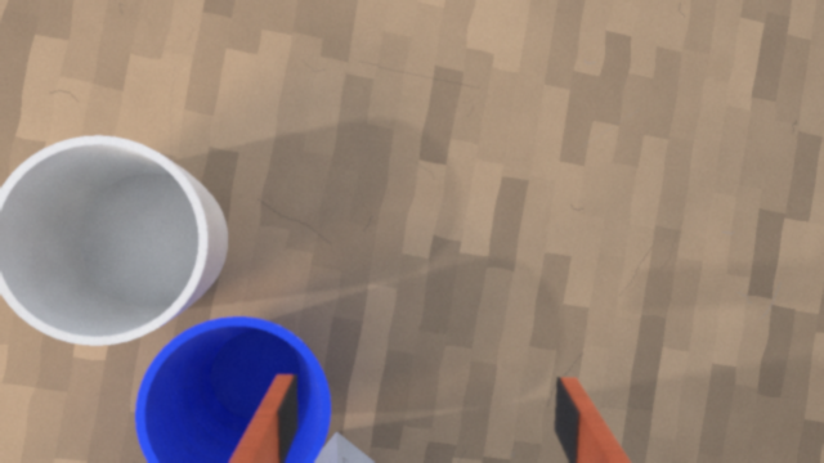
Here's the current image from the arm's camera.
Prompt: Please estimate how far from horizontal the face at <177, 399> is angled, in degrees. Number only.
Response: 80

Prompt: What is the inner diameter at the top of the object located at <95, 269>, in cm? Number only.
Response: 5.1

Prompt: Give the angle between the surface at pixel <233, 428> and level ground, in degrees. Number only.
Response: 79

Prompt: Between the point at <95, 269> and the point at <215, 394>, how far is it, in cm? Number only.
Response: 5.9

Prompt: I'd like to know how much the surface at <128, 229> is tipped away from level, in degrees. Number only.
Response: 0

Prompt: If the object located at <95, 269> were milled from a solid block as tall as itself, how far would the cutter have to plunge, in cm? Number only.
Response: 4.9

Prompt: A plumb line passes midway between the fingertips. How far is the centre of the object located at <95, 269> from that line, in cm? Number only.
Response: 9.2

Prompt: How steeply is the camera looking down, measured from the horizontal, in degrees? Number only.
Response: 83

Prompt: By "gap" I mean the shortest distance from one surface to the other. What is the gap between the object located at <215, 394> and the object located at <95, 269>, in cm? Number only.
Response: 0.5

